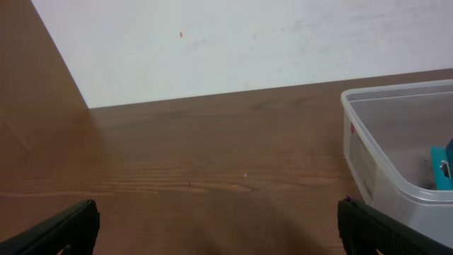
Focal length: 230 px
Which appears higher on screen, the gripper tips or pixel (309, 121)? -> Pixel (309, 121).
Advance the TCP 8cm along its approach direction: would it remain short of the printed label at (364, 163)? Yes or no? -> Yes.
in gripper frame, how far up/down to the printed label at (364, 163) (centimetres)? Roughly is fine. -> 7 down
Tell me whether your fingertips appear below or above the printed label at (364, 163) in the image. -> Below.
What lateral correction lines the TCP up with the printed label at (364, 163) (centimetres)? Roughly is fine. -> 14 to the right
